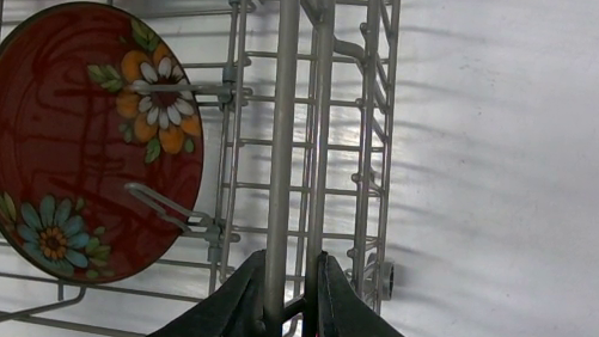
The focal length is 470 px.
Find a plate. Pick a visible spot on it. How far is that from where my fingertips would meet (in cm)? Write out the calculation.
Where the fingertips would meet: at (291, 265), depth ≈ 14.9 cm
Plate: at (72, 126), depth ≈ 25.0 cm
Forward = object depth - fingertip depth = 25.0 - 14.9 = 10.1 cm
Right of the fingertips ≈ -12.1 cm
Down from the fingertips ≈ -6.2 cm
Distance = sqrt(forward^2 + right^2 + down^2) = sqrt(10.1^2 + (-12.1)^2 + (-6.2)^2) = 16.9 cm
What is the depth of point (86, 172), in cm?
25.8
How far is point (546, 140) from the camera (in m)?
0.32
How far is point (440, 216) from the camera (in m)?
0.33
